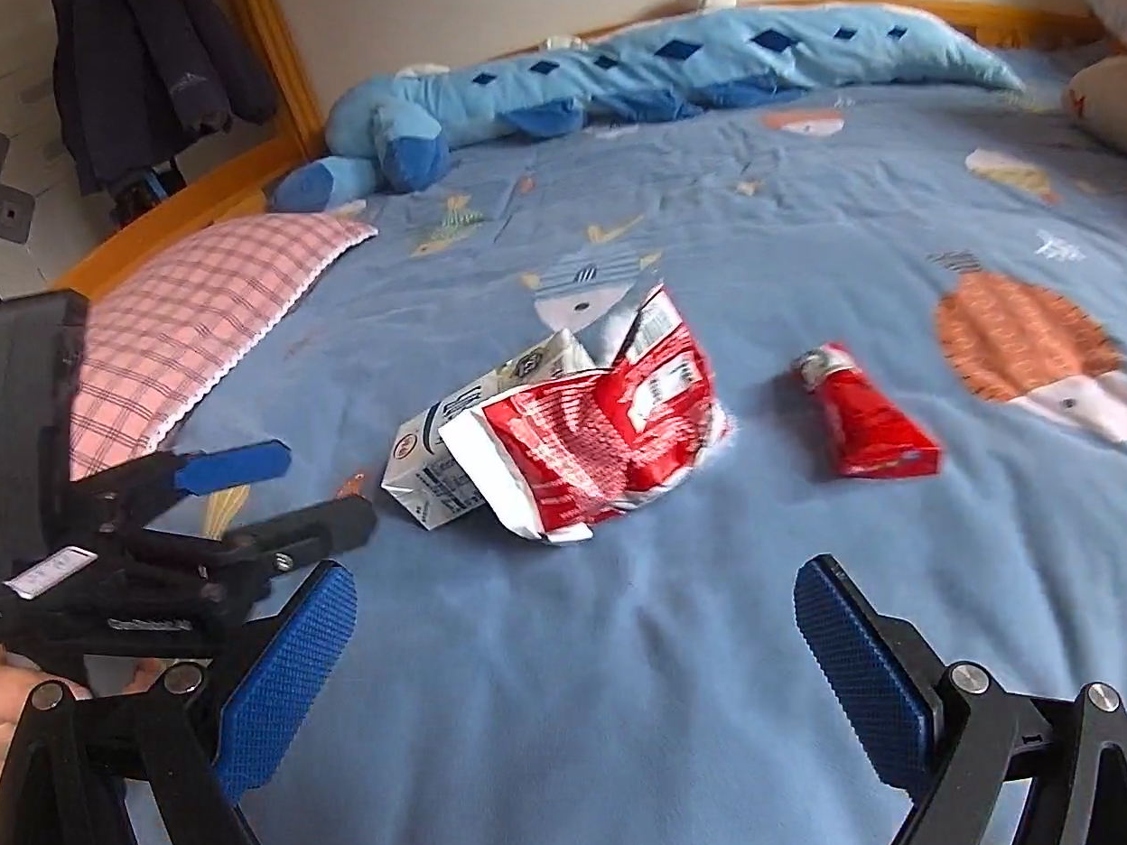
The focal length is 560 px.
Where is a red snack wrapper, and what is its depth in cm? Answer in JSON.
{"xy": [878, 443], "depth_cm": 21.1}
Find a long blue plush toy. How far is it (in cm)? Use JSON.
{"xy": [391, 130], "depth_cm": 87.3}
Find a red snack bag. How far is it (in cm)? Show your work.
Location: (572, 451)
Edge pixels: (488, 501), (706, 360)
Size in the image = sqrt((706 - 488)^2 + (501 - 360)^2) = 260 px
Real size: about 11.2 cm
Distance = focal length * real size / size in the image = 560 * 11.2 / 260 = 24.1 cm
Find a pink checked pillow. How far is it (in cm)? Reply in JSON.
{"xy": [165, 338], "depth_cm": 46.6}
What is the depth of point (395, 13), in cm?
96.3
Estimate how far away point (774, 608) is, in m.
0.19
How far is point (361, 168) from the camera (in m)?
0.95
